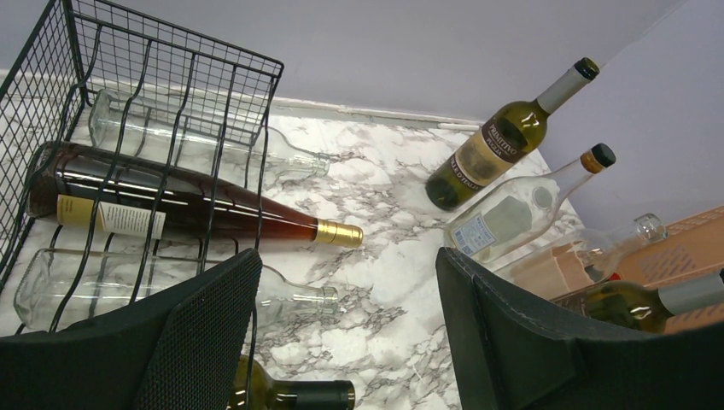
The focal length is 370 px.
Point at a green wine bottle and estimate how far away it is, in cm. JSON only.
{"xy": [509, 136], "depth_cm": 49.4}
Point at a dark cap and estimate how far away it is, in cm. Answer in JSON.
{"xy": [584, 66], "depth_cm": 42.8}
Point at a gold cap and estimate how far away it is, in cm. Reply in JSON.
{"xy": [338, 234], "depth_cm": 44.5}
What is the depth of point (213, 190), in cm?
36.7
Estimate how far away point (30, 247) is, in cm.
33.6
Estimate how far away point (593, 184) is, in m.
0.842
